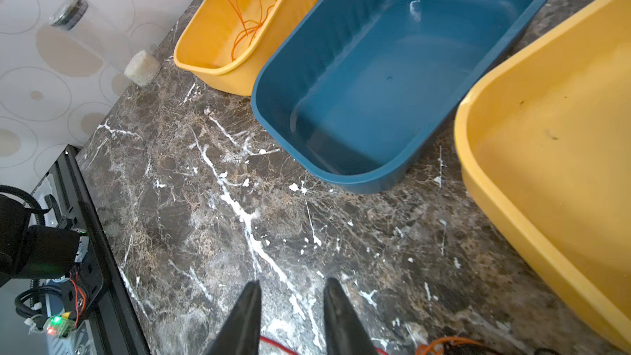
Would rotating the camera to the left push the yellow plastic tray at (542,124) further from the centre of view?
A) yes
B) no
A) yes
Which side, left or right, should the arm veer to deliberately nudge the yellow plastic tray at (542,124)?
A) left
B) right
B) right
